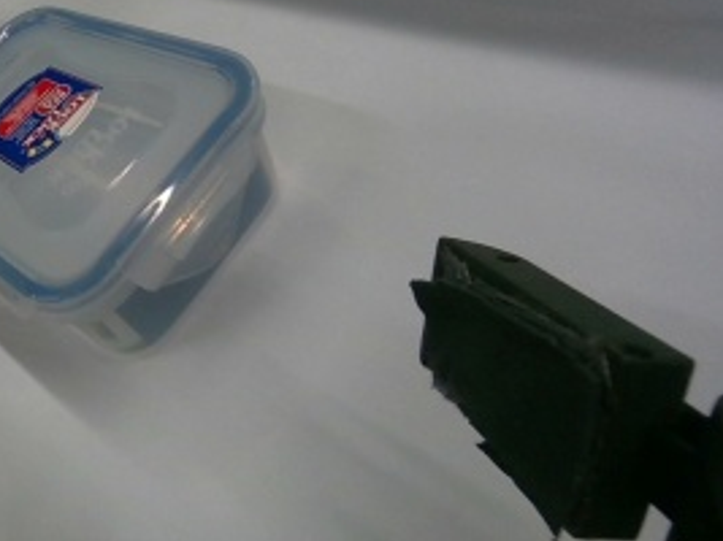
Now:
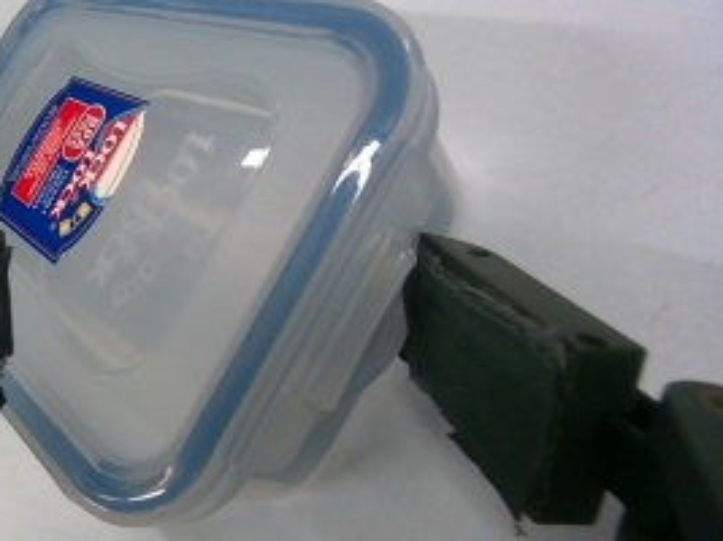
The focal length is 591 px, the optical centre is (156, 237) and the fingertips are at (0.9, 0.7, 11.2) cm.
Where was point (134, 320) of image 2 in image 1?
[73, 203]
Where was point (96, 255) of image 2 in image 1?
[52, 168]
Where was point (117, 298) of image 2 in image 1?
[64, 191]
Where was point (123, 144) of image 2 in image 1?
[81, 108]
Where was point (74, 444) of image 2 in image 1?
[18, 269]
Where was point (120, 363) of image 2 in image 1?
[59, 225]
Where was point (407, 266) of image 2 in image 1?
[233, 190]
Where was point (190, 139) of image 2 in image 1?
[126, 110]
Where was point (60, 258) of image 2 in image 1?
[26, 170]
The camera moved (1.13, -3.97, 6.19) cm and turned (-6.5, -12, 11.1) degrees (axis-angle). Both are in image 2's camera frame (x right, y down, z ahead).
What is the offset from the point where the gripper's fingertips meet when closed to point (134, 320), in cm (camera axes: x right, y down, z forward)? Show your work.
Same point in image 1: (73, 203)
Lens distortion: small
Without the rotation = (73, 203) rotated by (6.5, 12, -11.1) degrees = (185, 141)
Disparity in y = 141 - 320 = -179 px
Pixels from centre = 141 - 237 = -96 px
Depth = (focal length * move down - pixels from centre * move ahead) / disparity = (591 * (-3.97) - (-96) * 6.19) / (-179) = (-2346.27 - (-594.24)) / (-179) = -1752.03 / (-179) = 9.8 cm
Right of the camera = (x - centre x) * depth / focal length = (134 - 156) * 9.8 / 591 = -0.4 cm
Down from the camera = (y - centre y) * depth / focal length = (320 - 237) * 9.8 / 591 = 1.4 cm
Offset = (right, down, depth) - fingertips = (-0.4, 1.4, 9.8) - (0.9, 0.7, 11.2) = (-1.3, 0.7, -1.4) cm
Is that point where the fingertips would close? yes
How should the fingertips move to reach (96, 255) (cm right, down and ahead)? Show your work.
Same point in image 1: (52, 168)
Lens distortion: small
Without the rotation = (52, 168) rotated by (6.5, 12, -11.1) degrees = (158, 110)
Disparity in y = 110 - 255 = -145 px
Pixels from centre = 110 - 237 = -127 px
Depth = (focal length * move down - pixels from centre * move ahead) / disparity = (591 * (-3.97) - (-127) * 6.19) / (-145) = (-2346.27 - (-786.13)) / (-145) = -1560.14 / (-145) = 10.8 cm
Right of the camera = (x - centre x) * depth / focal length = (96 - 156) * 10.8 / 591 = -1.1 cm
Down from the camera = (y - centre y) * depth / focal length = (255 - 237) * 10.8 / 591 = 0.3 cm
Offset = (right, down, depth) - fingertips = (-1.1, 0.3, 10.8) - (0.9, 0.7, 11.2) = (-2.0, -0.4, -0.4) cm
Is that point where the fingertips would close? yes
